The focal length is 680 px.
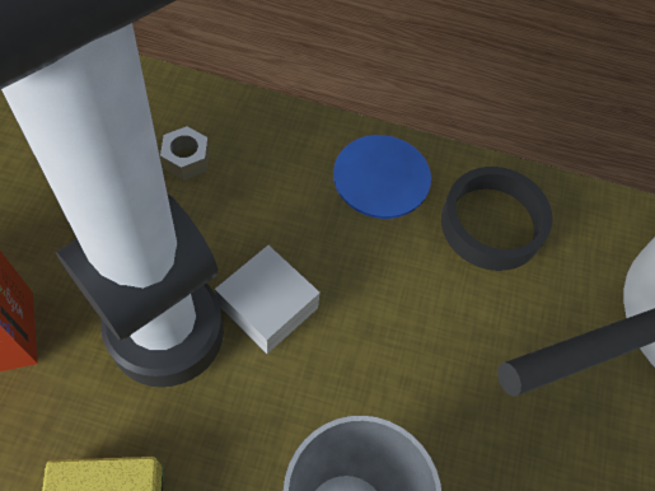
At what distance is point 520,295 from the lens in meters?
0.57

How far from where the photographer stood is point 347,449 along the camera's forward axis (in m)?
0.44

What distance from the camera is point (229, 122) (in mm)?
642

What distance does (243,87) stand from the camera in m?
0.66

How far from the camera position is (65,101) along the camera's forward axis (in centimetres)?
24.0

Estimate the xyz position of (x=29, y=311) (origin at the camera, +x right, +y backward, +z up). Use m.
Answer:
(-0.232, -0.527, -0.051)

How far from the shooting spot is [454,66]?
4.968ft

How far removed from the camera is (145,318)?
0.41 m

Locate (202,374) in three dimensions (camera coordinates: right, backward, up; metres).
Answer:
(-0.097, -0.523, -0.100)

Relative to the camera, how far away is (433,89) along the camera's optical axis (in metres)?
1.48

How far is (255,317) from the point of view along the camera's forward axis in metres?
0.52

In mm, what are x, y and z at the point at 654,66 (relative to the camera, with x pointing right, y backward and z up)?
(743, -1554, 405)
